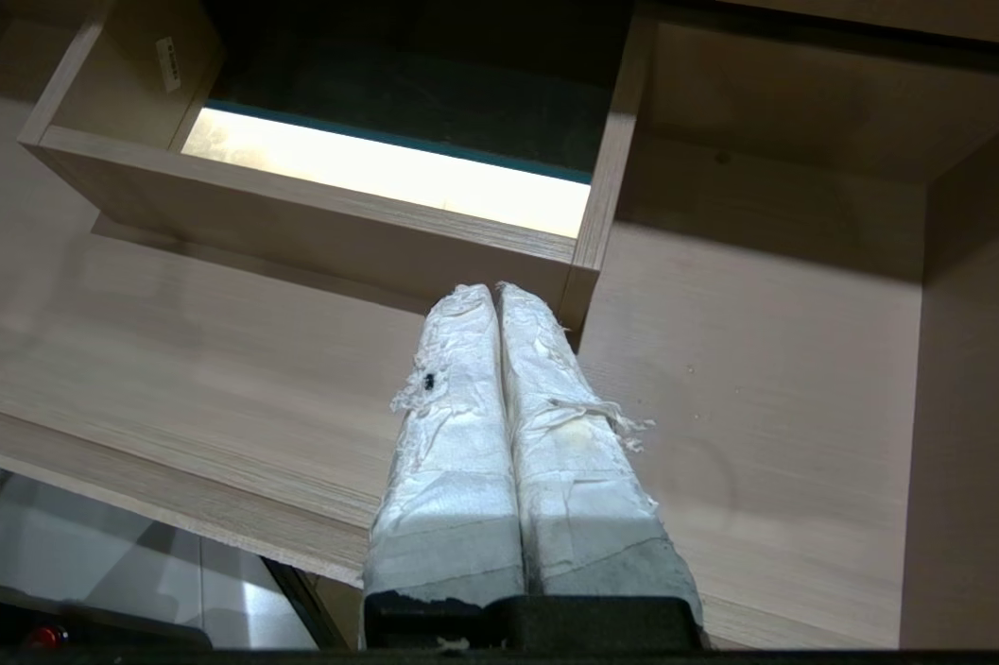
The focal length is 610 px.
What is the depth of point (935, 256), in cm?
46.2
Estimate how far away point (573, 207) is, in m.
0.541
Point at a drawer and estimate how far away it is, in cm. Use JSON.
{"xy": [517, 209], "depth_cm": 54.5}
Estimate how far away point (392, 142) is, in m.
0.582
